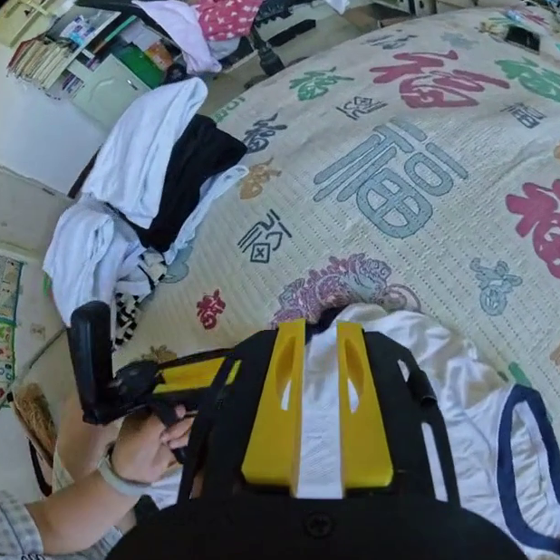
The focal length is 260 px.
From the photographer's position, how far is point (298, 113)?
368mm

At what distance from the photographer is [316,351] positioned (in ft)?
0.802

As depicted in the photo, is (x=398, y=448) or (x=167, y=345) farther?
(x=167, y=345)

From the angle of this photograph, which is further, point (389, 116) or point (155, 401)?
point (389, 116)

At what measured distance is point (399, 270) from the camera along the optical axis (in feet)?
0.770

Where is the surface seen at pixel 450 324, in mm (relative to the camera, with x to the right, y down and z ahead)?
(157, 36, 199)

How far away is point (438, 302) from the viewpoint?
0.688 feet

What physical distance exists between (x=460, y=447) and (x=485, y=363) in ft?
0.269

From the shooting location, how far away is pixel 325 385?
0.231 meters

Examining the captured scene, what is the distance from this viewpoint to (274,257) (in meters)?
0.297

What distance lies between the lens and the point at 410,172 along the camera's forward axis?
0.261 metres

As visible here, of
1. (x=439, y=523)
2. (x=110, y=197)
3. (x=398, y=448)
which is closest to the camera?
(x=439, y=523)

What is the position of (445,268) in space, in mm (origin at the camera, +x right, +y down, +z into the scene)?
(159, -17, 216)

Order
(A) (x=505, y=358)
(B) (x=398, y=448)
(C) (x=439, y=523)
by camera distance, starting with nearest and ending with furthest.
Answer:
(C) (x=439, y=523), (B) (x=398, y=448), (A) (x=505, y=358)

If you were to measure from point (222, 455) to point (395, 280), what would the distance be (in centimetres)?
22.3

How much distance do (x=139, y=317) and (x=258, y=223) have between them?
0.799 ft

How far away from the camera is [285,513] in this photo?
3.9 centimetres

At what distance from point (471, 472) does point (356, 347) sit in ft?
0.692

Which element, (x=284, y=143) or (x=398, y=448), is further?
(x=284, y=143)

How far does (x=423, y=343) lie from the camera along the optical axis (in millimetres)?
204

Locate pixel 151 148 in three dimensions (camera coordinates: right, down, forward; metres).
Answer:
(-0.153, -0.159, 0.269)

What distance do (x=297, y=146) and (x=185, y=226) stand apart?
0.617 feet

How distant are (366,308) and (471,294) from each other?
0.345ft
